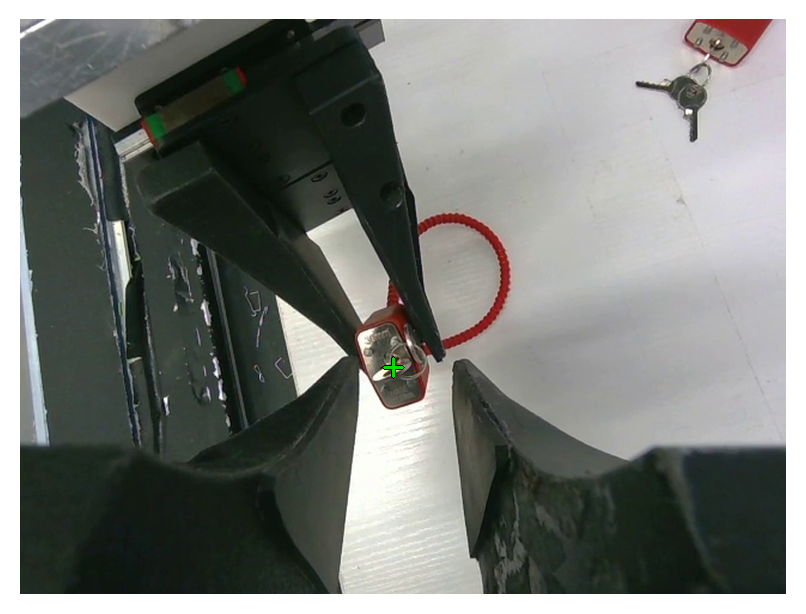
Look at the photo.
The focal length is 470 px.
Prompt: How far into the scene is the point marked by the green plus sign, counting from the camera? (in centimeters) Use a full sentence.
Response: Looking through the camera, the point marked by the green plus sign is about 16cm away.

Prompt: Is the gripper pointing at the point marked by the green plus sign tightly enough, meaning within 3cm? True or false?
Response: true

